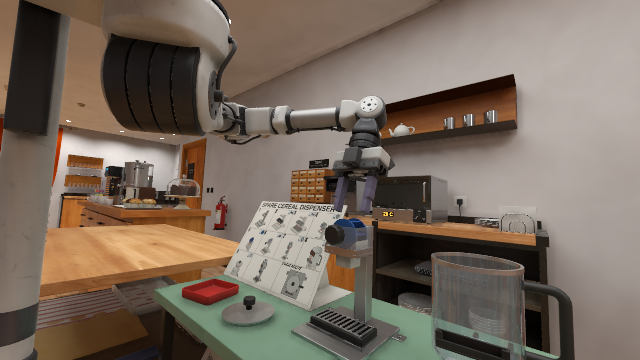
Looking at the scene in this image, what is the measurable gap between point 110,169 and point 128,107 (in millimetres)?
3555

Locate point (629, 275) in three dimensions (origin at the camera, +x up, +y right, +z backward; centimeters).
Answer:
(-48.0, 155.7, -126.8)

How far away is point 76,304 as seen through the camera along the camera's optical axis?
1303mm

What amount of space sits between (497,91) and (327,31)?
5.180 feet

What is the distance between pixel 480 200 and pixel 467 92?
0.75m

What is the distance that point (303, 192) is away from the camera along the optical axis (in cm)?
258.9

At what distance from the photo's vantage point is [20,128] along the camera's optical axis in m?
0.30

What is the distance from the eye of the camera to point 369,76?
239.3cm

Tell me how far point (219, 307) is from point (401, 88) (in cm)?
212.0

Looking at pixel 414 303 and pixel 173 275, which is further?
pixel 173 275

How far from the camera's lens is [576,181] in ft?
4.66

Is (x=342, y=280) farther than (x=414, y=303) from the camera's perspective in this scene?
Yes

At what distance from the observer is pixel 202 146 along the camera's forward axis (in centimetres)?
478.1

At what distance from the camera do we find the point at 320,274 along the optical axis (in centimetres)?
66.5

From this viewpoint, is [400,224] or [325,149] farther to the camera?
[325,149]

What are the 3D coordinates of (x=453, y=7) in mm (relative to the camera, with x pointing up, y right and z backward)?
(1331, 1030, -1946)

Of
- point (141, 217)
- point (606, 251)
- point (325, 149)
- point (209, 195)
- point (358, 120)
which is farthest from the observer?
point (209, 195)

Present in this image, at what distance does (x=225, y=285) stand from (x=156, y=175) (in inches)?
331.53

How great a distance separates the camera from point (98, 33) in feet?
8.52

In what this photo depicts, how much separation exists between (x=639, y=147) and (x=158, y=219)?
2927 mm

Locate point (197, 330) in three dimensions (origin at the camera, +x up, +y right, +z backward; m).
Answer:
(-0.325, -0.265, -0.545)

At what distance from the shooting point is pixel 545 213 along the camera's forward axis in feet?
4.90

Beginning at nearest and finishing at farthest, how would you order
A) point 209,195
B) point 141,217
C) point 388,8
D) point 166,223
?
point 141,217
point 166,223
point 388,8
point 209,195
